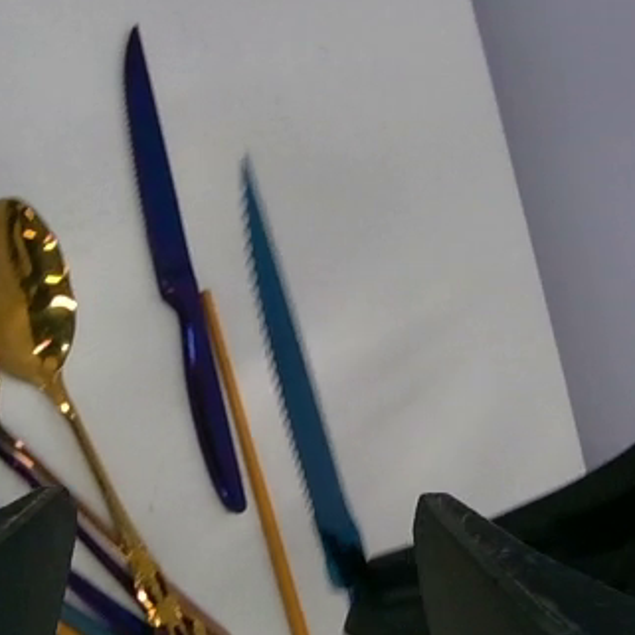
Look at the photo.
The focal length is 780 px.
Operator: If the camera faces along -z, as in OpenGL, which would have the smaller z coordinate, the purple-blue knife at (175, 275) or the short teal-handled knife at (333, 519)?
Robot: The purple-blue knife
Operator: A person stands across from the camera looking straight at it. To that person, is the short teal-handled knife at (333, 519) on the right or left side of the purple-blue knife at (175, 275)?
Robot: Left
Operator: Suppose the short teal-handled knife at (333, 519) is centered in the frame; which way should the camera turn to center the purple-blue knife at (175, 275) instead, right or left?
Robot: Left
